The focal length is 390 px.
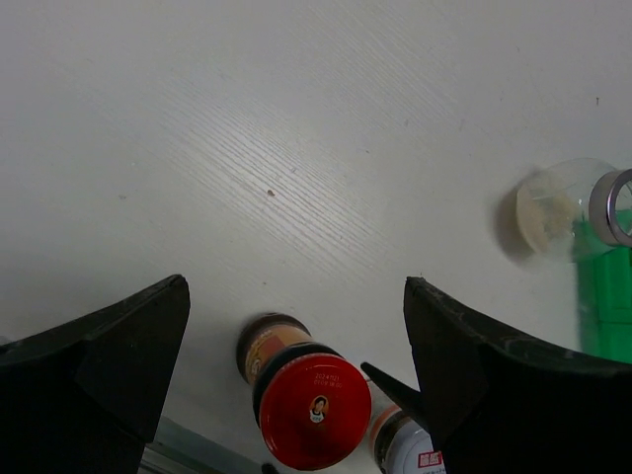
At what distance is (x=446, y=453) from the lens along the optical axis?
0.103 m

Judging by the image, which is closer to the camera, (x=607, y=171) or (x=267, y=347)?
(x=267, y=347)

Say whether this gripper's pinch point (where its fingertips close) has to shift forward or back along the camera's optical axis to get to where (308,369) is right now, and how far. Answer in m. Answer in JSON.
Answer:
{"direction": "forward", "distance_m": 0.065}

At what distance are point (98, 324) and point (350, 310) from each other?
11.45 inches

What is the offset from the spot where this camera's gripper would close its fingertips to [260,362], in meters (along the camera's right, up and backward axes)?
(-0.028, -0.067, -0.116)

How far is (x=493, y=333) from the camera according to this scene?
0.292ft

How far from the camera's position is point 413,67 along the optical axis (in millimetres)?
378

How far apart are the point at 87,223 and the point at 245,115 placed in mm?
154

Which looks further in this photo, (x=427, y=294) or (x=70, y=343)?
(x=427, y=294)

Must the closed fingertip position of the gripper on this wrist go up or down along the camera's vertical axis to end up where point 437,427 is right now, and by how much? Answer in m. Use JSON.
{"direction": "down", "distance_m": 0.037}

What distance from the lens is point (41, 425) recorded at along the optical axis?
0.067 meters

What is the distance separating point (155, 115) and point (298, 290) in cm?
19.0

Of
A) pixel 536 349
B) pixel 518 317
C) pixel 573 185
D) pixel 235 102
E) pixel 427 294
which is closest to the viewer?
pixel 536 349

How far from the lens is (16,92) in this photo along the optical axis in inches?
11.14

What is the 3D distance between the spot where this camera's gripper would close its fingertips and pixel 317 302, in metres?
0.210

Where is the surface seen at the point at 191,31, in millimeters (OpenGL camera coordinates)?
(-97, 173, -317)

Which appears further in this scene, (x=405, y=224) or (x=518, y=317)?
(x=518, y=317)

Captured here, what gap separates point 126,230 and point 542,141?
435mm

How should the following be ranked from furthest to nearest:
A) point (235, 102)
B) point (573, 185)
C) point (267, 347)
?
1. point (573, 185)
2. point (235, 102)
3. point (267, 347)

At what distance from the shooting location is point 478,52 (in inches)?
15.73

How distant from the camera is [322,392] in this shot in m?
0.217

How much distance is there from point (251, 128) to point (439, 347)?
0.272 meters

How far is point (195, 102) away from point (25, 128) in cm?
12.6

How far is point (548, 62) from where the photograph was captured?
1.402 ft

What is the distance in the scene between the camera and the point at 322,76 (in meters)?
0.350

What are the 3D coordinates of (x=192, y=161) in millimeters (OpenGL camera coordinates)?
(-96, 66, -320)

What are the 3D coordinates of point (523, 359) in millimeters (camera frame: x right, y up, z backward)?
(39, -22, -70)
